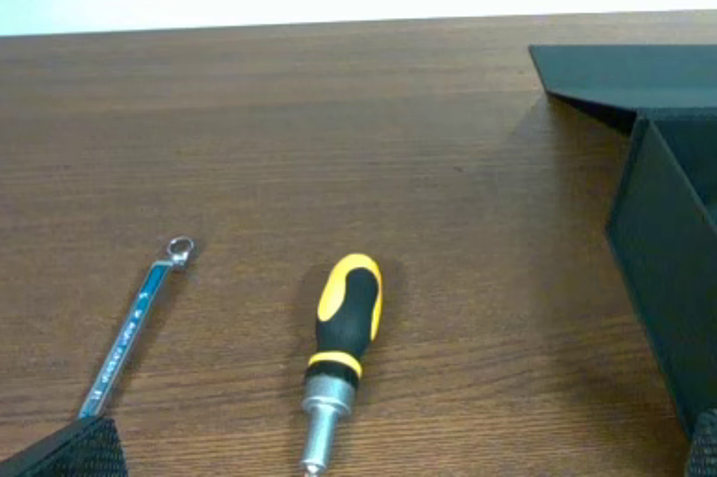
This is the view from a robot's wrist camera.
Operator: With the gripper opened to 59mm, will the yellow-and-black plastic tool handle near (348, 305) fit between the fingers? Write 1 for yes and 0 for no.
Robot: 1
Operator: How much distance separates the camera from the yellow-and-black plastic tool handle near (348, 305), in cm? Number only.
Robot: 28.2
